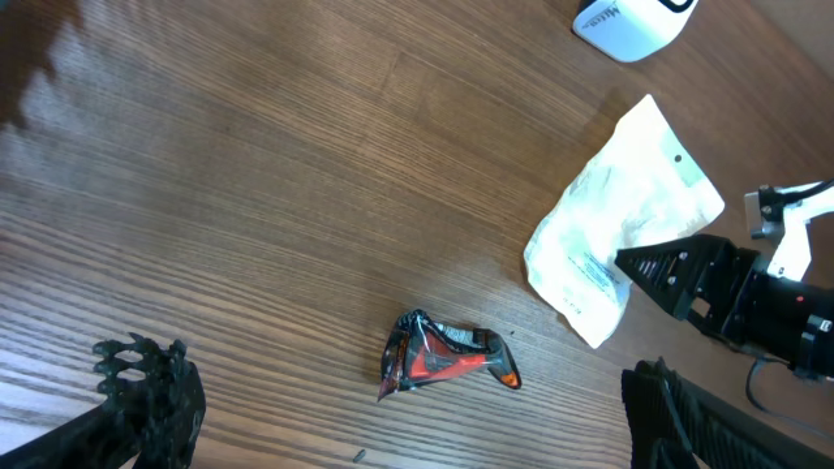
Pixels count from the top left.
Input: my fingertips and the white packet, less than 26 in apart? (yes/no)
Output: Yes
